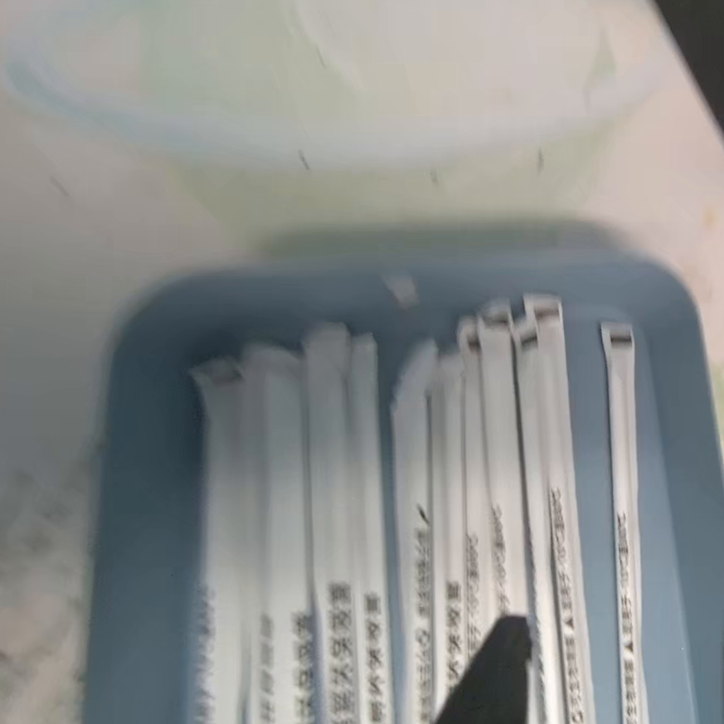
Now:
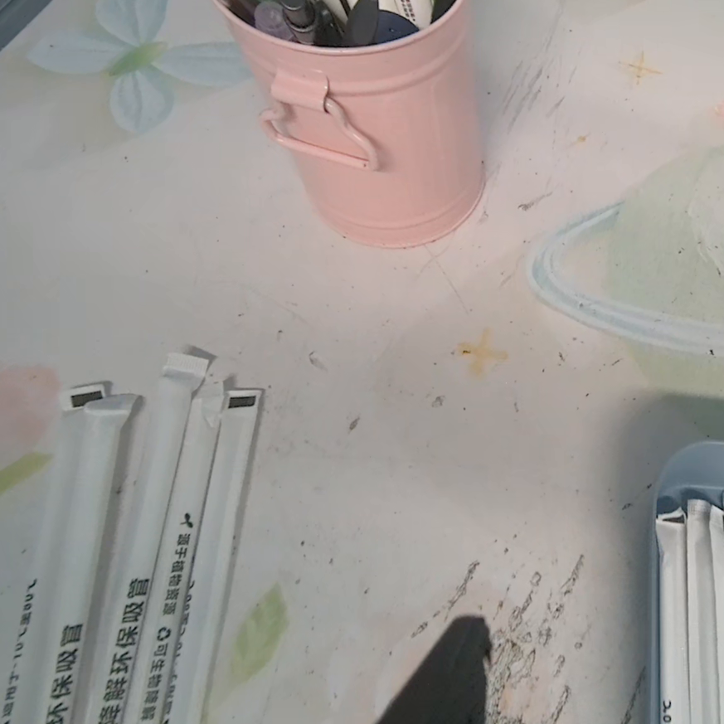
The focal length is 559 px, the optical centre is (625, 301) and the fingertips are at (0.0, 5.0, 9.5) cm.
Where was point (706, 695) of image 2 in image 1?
[263, 569]
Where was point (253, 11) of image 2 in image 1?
out of view
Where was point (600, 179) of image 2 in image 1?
out of view
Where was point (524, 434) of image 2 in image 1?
out of view
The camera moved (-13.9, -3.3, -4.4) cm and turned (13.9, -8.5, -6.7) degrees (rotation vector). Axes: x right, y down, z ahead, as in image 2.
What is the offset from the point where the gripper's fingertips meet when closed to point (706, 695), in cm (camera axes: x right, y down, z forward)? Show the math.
Same point in image 1: (263, 569)
Lens distortion: small
Without the rotation = (263, 569) rotated by (-13.9, 8.5, 6.7) degrees = (292, 680)
Parallax in x = 292 − 706 = -414 px
Pixels from centre = 292 − 625 = -333 px
Depth = (focal length × move right − pixels from centre × move ahead) / parallax = (559 × (-13.9) − (-333) × (-4.4)) / (-414) = (-7770.1 − 1465.2) / (-414) = -9235.3 / (-414) = 22.3 cm
Right of the camera ≈ 3.2 cm
Down from the camera ≈ 14.6 cm
Offset = (right, down, depth) − fingertips = (3.2, 14.6, 22.3) − (0.0, 5.0, 9.5) = (3.2, 9.6, 12.8) cm
If I closed now, would that point be between the fingertips? no
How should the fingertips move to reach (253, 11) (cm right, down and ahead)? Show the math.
Same point in image 1: out of view, so can't triangulate
Estimated depth ≈ 19.4 cm
Right of the camera ≈ -12.9 cm
Down from the camera ≈ -9.5 cm
Offset = (right, down, depth) − fingertips = (-12.9, -9.5, 19.4) − (0.0, 5.0, 9.5) = (-12.9, -14.5, 9.9) cm
If I closed now, would that point be between the fingertips? no
